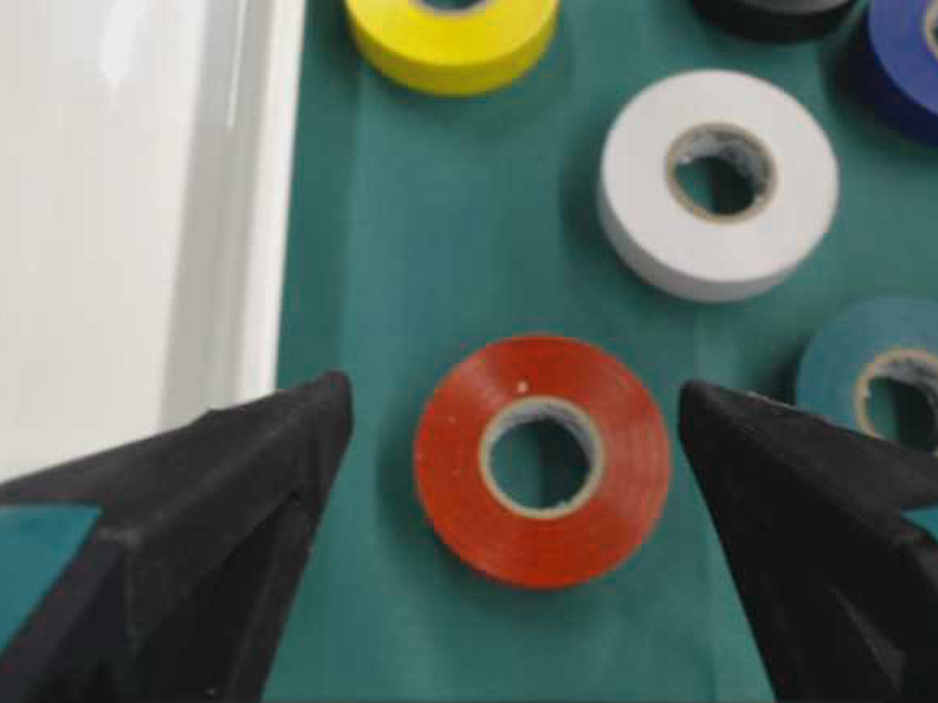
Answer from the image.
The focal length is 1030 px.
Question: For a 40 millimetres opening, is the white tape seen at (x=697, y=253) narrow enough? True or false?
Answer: false

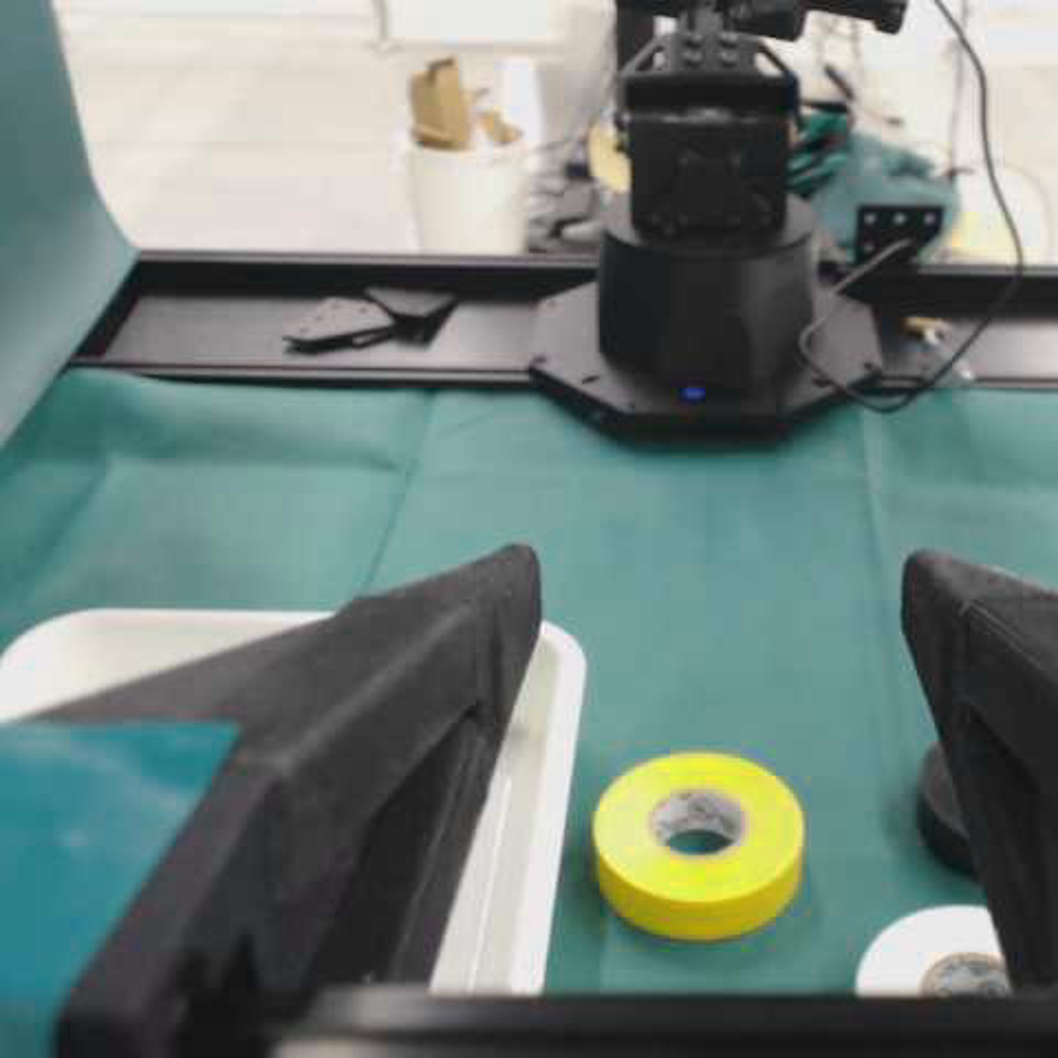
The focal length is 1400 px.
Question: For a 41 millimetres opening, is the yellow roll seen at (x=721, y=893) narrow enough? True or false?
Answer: false

